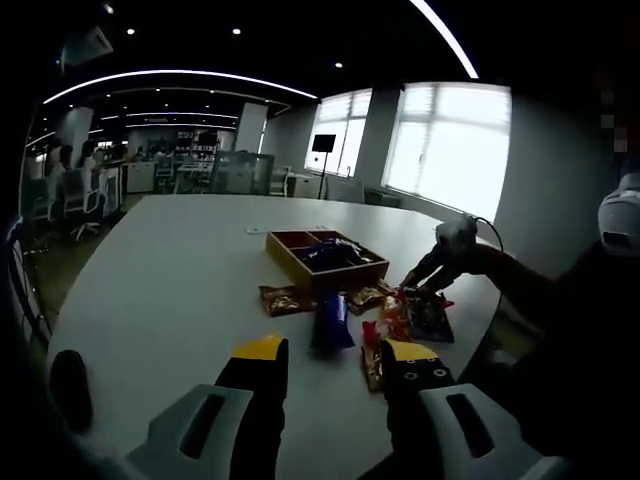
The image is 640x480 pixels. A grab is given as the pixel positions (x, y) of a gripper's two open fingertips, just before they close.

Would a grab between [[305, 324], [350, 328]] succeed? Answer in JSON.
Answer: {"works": true}

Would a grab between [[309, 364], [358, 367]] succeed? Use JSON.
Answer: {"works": false, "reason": "misses"}

